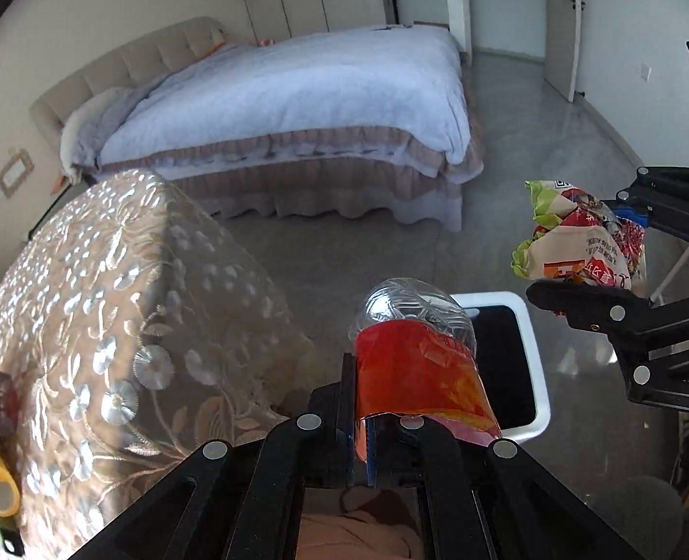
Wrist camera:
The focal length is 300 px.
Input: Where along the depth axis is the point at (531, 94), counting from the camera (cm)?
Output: I'd estimate 162.9 centimeters.
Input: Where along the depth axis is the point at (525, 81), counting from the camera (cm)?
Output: I'd estimate 184.7 centimeters.
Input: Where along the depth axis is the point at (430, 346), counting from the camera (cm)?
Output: I'd estimate 10.5 centimeters.
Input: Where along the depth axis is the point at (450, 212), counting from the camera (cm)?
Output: I'd estimate 76.7 centimeters.
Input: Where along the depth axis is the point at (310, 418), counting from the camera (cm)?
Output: I'd estimate 7.8 centimeters.
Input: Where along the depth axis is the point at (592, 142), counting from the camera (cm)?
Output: I'd estimate 113.5 centimeters.
